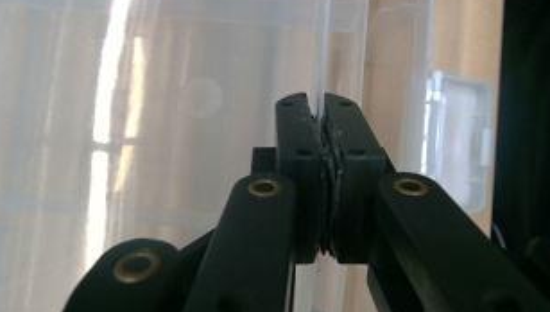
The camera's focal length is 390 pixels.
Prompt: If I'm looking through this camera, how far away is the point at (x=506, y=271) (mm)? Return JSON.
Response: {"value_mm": 56}

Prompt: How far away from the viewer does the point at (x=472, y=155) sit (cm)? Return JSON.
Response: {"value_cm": 20.2}

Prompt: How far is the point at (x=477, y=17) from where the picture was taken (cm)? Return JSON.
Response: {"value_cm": 26.8}

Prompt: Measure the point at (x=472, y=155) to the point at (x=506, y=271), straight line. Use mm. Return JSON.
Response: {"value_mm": 163}

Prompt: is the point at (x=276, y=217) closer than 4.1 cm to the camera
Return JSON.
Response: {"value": false}

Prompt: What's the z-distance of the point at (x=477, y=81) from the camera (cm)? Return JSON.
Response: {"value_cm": 20.1}

